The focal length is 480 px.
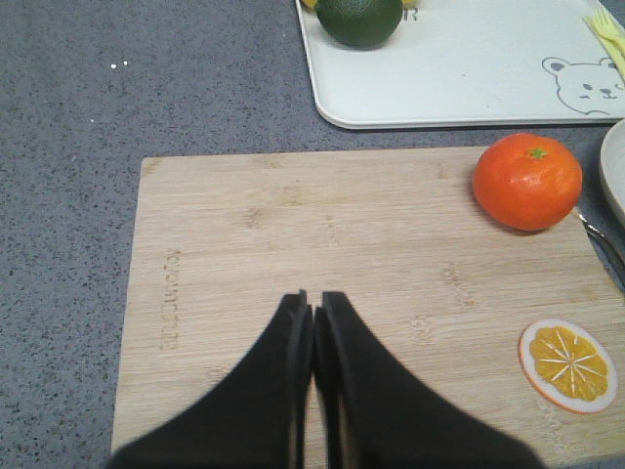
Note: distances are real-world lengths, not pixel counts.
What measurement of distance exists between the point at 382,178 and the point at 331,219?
0.195ft

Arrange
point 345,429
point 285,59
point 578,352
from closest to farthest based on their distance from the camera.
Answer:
point 345,429, point 578,352, point 285,59

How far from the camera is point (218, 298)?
29.7 centimetres

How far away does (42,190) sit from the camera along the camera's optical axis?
13.95 inches

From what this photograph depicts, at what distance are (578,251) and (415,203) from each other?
0.395 ft

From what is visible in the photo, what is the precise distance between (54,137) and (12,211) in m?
0.076

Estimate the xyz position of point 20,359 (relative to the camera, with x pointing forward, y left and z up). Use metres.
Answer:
(0.280, 0.170, -0.085)

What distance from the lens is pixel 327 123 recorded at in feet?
1.404

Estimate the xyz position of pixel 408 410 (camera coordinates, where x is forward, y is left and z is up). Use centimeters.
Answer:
(6.9, -1.4, -2.8)

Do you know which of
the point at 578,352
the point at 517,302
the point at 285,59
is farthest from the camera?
the point at 285,59

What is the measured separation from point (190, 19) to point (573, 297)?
44.0cm

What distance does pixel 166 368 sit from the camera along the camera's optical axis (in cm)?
26.9

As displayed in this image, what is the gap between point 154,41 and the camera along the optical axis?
47.8cm

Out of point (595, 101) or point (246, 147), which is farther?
point (595, 101)

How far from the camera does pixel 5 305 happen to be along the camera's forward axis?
29.9 cm

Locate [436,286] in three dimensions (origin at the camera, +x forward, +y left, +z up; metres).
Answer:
(0.319, -0.081, -0.049)

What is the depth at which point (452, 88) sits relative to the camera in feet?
1.550

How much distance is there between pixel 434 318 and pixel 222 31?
0.363 metres

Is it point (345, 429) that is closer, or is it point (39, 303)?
point (345, 429)

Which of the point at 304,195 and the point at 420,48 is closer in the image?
the point at 304,195

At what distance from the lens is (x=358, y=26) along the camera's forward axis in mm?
462

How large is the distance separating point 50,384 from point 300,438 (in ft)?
0.826

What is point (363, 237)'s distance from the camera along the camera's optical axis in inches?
13.26
